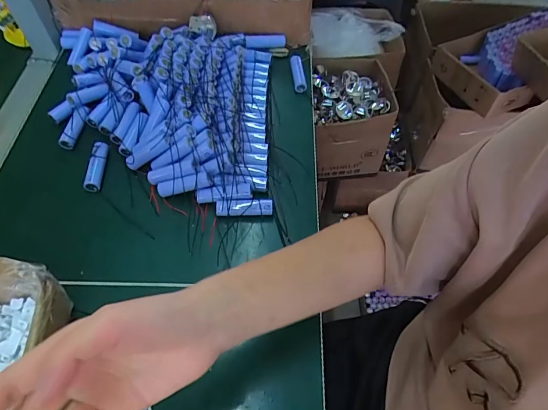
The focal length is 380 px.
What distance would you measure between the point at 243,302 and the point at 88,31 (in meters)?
0.499

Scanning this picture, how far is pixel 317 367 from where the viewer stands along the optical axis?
373 mm

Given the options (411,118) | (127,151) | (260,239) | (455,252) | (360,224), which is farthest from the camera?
(411,118)

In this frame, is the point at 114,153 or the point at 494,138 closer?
the point at 494,138

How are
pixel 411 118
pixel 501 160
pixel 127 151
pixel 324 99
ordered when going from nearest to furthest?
pixel 501 160 → pixel 127 151 → pixel 324 99 → pixel 411 118

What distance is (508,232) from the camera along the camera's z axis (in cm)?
23.4

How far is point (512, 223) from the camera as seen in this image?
0.230 m

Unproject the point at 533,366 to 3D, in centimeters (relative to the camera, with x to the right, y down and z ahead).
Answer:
(15.9, 9.8, 22.9)

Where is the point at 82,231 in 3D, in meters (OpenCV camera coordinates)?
(-0.220, 0.031, 0.453)

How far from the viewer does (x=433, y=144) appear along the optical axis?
0.953 meters

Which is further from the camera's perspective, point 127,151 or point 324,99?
point 324,99

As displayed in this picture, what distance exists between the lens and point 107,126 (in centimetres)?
50.4

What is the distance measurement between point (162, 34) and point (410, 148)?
898mm

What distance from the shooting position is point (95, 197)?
1.532 feet

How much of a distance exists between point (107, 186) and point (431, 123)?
1.025 meters

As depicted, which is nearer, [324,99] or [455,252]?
[455,252]

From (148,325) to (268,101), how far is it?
38.3 cm

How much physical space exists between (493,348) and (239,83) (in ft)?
1.351

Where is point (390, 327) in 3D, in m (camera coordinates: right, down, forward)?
(0.141, 0.148, 0.461)

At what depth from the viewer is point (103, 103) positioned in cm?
51.4

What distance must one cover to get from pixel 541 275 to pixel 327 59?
846mm

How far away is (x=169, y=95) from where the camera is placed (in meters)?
0.476

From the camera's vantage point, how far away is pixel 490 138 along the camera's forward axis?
25.0 centimetres
